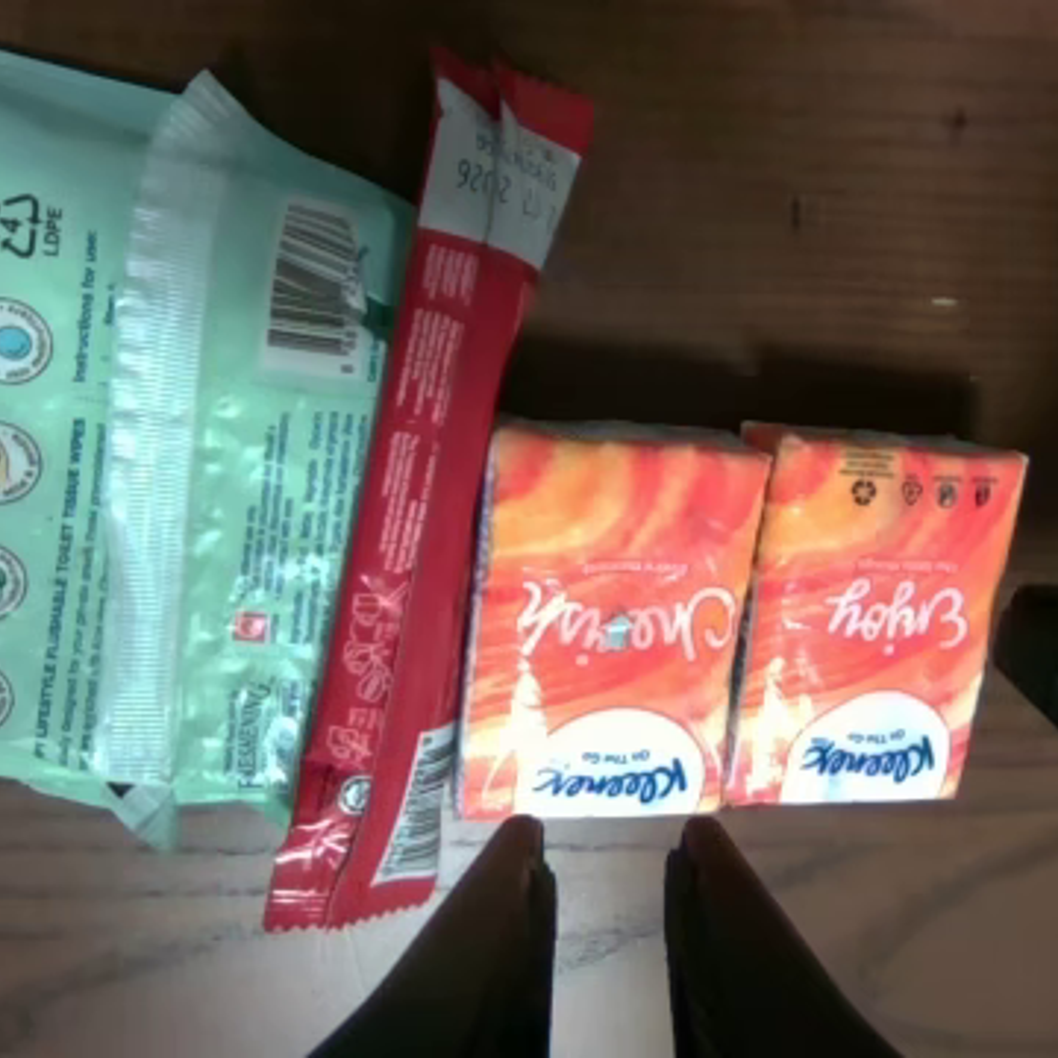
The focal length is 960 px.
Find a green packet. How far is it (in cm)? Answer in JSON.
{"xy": [171, 254], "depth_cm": 14.4}
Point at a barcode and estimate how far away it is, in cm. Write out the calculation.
Position in the image: (421, 812)
Edge pixels: (405, 876), (452, 728)
Apparent size = √((452 − 405)² + (876 − 728)²) = 155 px
Real size ≈ 3.0 cm
Depth = focal length × real size / apparent size = 960 × 3.0 / 155 = 18.6 cm
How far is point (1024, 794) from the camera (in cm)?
23.9
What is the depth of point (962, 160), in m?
0.192
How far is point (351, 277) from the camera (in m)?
0.153
